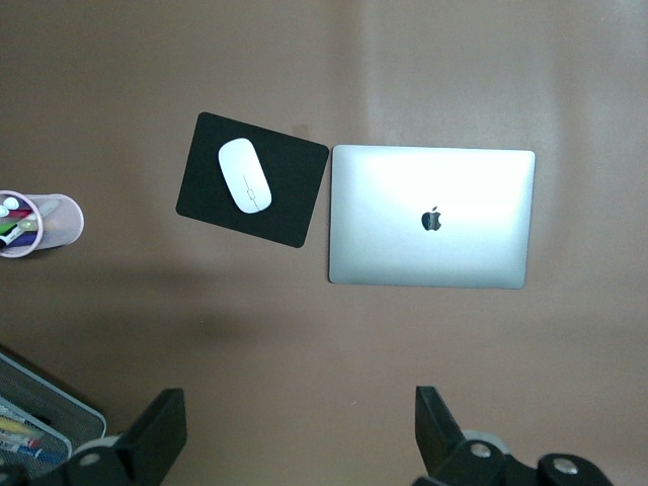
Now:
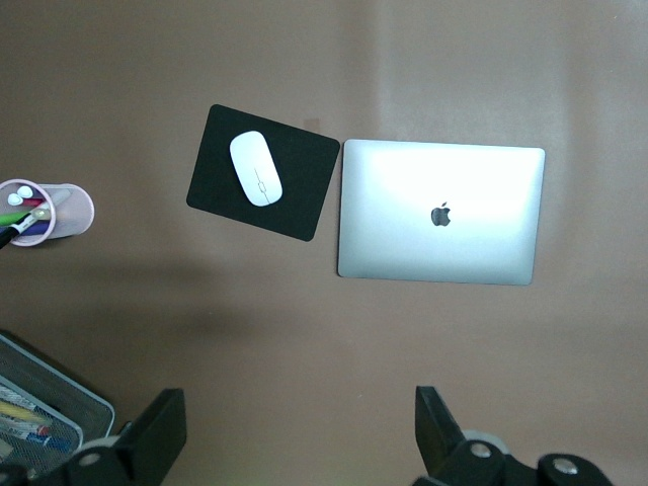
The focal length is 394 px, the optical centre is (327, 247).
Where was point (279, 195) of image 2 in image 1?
[269, 202]
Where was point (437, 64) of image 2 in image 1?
[425, 68]
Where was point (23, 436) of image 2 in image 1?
[14, 450]
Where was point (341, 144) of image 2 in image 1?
[330, 149]
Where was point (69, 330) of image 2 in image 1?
[60, 341]
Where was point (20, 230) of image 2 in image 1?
[7, 241]
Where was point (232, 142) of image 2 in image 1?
[220, 149]
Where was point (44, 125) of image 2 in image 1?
[31, 135]
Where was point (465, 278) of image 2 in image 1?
[457, 283]
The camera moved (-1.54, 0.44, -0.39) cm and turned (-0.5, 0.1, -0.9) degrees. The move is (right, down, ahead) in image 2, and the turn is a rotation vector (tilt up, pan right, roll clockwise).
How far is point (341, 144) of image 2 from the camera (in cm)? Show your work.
Same point in image 1: (330, 149)
Lens distortion: small
Without the rotation = (330, 149) rotated by (0.5, -0.1, 0.9) degrees = (331, 145)
Shift in x = 331 - 341 = -10 px
Pixels from centre = 331 - 327 = 4 px
Depth = (focal length * move right - pixels from centre * move ahead) / shift = (394 * (-1.54) - 4 * (-0.39)) / (-10) = (-606.76 - (-1.56)) / (-10) = -605.2 / (-10) = 60.5 cm
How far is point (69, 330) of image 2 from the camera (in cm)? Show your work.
Same point in image 1: (60, 341)
Lens distortion: small
Without the rotation = (60, 341) rotated by (0.5, -0.1, 0.9) degrees = (58, 333)
Shift in x = 58 - 69 = -11 px
Pixels from centre = 58 - 327 = -269 px
Depth = (focal length * move right - pixels from centre * move ahead) / shift = (394 * (-1.54) - (-269) * (-0.39)) / (-11) = (-606.76 - 104.91) / (-11) = -711.67 / (-11) = 64.7 cm
